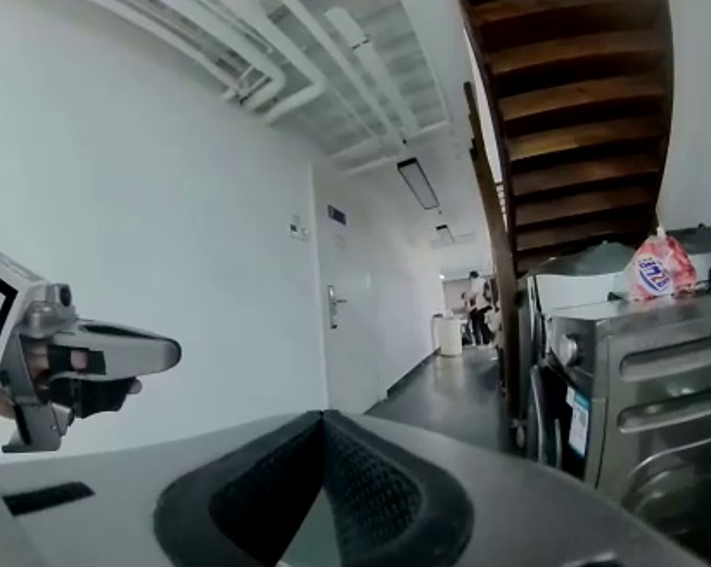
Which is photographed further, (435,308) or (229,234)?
(435,308)

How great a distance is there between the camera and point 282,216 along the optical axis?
1.593m

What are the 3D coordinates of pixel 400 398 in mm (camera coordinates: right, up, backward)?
(491, -1206, -2620)

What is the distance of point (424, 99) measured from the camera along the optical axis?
1.910 m

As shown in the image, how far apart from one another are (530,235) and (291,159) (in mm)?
2000

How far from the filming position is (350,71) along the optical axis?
1.308m

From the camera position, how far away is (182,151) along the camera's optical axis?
38.90 inches

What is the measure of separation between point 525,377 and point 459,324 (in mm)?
3620

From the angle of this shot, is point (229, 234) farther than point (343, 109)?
No

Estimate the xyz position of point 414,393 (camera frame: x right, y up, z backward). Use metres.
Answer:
(0.671, -1.215, -2.772)

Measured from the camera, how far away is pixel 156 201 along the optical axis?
2.842ft

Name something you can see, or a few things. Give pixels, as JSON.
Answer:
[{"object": "washing machine", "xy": [666, 381]}, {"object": "small round dial", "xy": [566, 350]}]

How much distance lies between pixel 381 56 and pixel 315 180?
1046mm

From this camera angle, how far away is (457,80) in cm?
148.5

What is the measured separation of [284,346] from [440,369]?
302.8cm

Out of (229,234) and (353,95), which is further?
(353,95)

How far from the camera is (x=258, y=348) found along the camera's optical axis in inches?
49.91

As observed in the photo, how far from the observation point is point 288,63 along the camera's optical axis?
1.284 m
